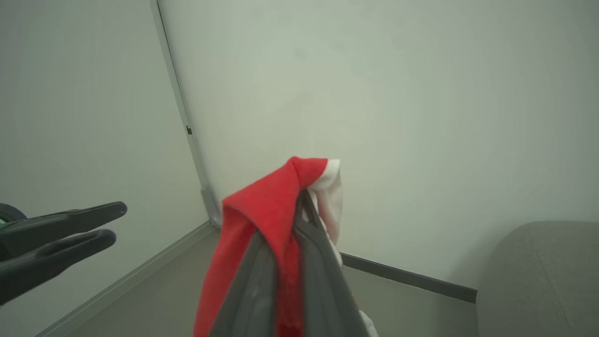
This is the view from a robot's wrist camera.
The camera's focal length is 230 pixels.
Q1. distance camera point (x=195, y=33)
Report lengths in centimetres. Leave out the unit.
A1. 74.0

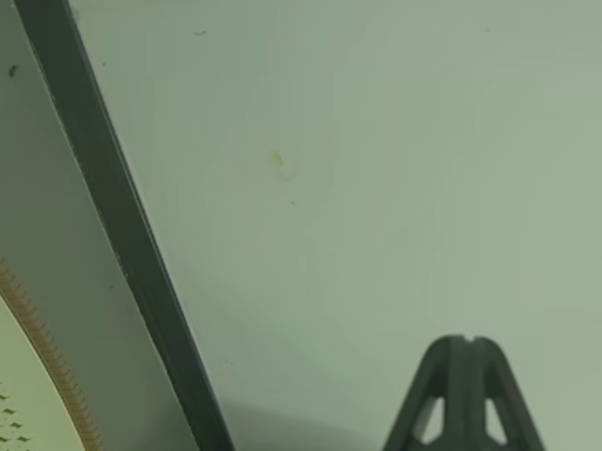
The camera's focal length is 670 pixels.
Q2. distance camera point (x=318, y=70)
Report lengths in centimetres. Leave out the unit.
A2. 63.9

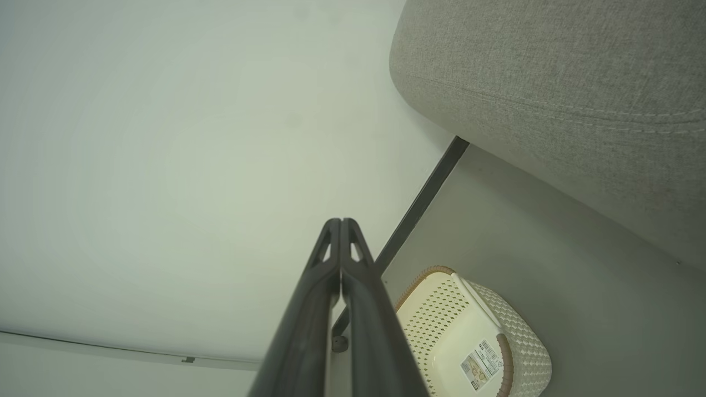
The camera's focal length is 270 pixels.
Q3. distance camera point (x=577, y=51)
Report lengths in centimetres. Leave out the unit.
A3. 17.1

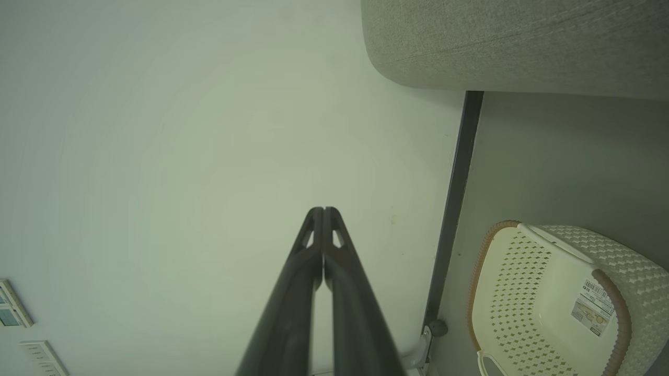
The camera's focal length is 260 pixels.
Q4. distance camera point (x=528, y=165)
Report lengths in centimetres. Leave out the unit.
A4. 52.9

